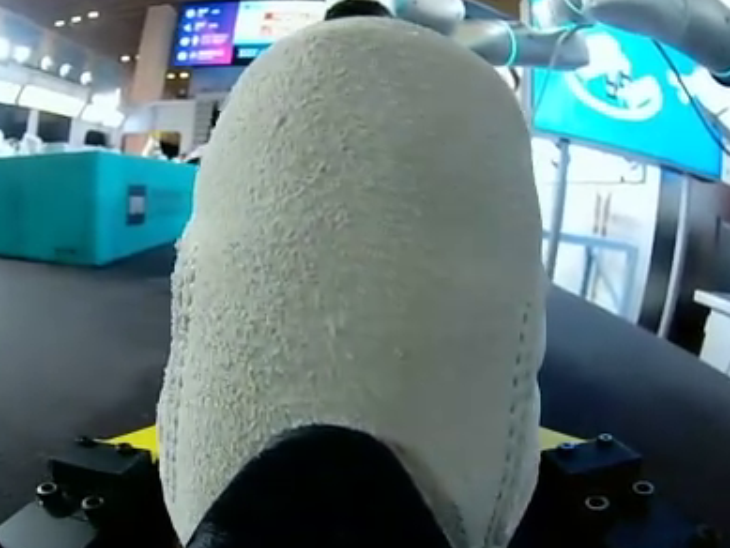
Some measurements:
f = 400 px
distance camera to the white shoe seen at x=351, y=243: 2.1 inches
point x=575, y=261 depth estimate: 123.3 inches
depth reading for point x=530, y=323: 2.3 inches
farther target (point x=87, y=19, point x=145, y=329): point x=87, y=19
